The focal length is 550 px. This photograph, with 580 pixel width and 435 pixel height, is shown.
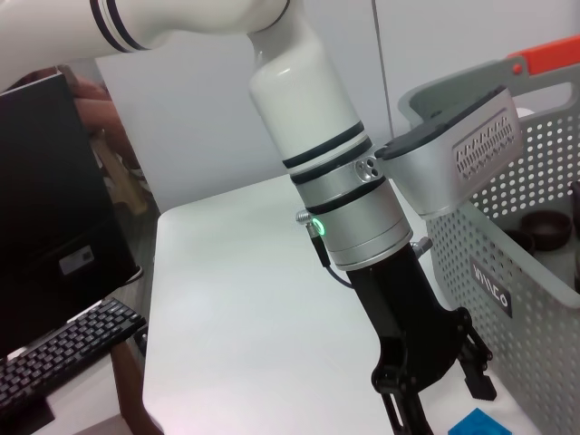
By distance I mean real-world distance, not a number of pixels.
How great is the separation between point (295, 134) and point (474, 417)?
0.245 meters

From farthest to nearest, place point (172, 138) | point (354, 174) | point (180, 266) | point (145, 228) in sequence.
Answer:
point (145, 228) → point (172, 138) → point (180, 266) → point (354, 174)

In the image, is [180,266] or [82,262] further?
[82,262]

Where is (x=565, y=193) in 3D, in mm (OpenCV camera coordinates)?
(280, -29, 575)

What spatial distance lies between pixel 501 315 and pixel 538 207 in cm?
24.0

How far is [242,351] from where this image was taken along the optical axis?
1.777 ft

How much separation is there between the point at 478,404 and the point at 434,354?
0.113m

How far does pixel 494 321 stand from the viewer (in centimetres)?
40.1

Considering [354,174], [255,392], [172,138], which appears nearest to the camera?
[354,174]

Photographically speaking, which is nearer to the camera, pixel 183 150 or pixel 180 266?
pixel 180 266

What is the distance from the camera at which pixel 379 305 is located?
0.339 m

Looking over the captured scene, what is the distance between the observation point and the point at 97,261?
863 millimetres

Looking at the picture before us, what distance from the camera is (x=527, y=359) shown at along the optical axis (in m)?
0.364

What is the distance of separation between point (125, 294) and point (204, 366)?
157.6 centimetres

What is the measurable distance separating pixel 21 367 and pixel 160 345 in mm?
455

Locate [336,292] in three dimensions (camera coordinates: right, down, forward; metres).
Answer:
(0.043, 0.075, 0.580)

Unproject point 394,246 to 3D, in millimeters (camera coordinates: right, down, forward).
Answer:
(59, 15, 329)

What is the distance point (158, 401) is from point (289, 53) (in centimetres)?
35.1

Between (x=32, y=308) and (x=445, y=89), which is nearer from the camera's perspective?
(x=445, y=89)

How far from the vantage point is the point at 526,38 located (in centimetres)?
83.2

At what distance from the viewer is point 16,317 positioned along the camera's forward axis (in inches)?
32.29

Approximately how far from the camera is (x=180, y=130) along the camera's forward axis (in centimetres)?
81.8

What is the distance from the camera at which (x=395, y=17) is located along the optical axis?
2.591 ft
